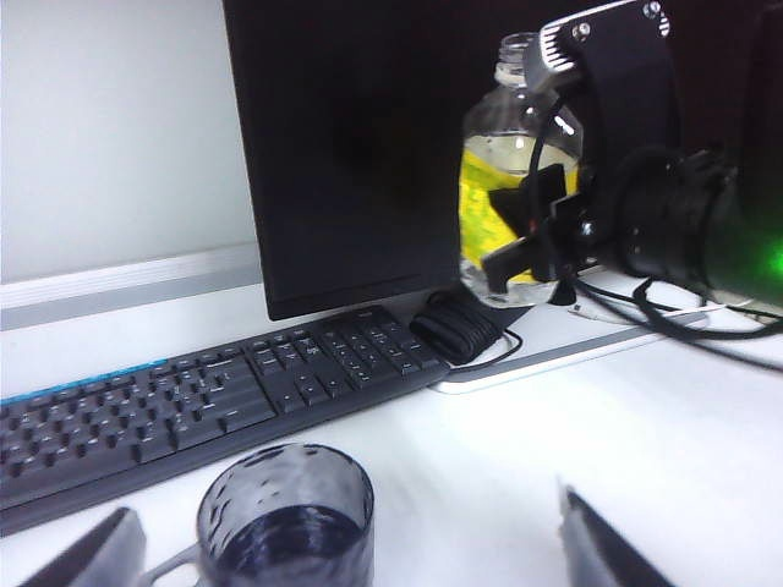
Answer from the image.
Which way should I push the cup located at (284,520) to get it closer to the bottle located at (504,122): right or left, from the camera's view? right
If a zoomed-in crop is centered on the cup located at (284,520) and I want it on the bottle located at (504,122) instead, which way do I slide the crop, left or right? right
